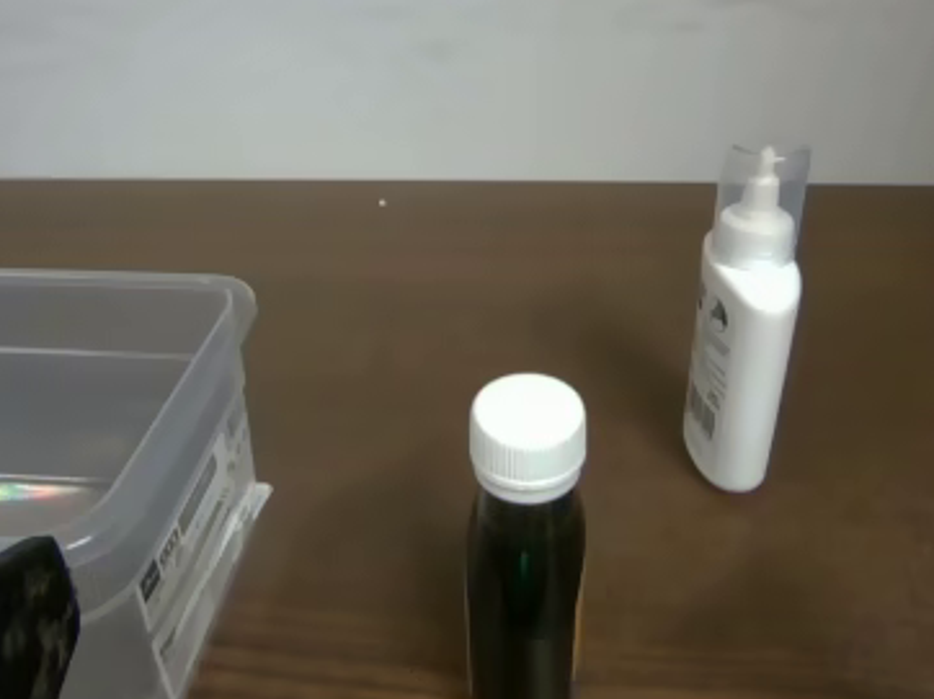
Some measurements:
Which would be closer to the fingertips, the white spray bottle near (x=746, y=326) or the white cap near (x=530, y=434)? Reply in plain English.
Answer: Should be the white cap.
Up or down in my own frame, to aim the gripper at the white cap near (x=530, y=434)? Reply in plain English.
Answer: In the gripper's frame, pointing straight at the white cap near (x=530, y=434) requires the gripper to move down.
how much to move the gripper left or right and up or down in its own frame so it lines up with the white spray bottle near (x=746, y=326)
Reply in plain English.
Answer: Shift 3.8 inches to the right and 2.7 inches down.
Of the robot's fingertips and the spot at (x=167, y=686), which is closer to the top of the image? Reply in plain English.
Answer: The robot's fingertips are nearer the top of the image than the spot at (x=167, y=686).
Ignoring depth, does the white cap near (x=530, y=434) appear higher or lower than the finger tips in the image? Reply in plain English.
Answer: The white cap near (x=530, y=434) is higher in the image.
